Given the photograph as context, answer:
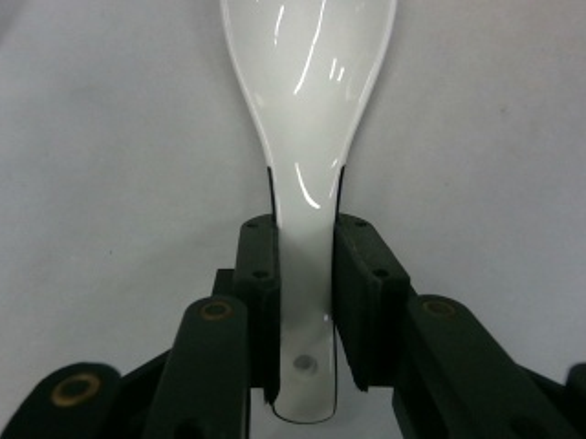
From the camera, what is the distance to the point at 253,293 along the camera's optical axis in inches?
2.77

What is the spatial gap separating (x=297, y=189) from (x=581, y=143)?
8.5 cm

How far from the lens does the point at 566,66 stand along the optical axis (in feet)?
0.376

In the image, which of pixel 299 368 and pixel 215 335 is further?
pixel 299 368

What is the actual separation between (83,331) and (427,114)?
0.114 metres

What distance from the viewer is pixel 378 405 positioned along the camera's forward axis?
10.5cm

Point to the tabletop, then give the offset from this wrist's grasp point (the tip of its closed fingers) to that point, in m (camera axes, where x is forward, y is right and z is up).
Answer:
(68,183), offset (-0.007, -0.066, 0.017)

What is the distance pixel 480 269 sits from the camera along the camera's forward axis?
0.114 m

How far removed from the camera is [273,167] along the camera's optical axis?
0.304 ft

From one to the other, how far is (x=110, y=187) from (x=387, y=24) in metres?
0.084

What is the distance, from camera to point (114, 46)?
0.352ft

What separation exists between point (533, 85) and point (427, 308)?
0.272ft

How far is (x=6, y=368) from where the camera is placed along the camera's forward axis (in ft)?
0.348

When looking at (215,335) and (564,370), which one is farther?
(564,370)

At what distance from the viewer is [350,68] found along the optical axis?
0.090 m

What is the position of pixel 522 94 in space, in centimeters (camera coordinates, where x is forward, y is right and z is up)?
(11.4, 6.4, 3.5)

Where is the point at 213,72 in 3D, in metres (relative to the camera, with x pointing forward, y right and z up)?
(0.109, -0.022, 0.041)

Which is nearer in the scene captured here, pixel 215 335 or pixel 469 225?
pixel 215 335
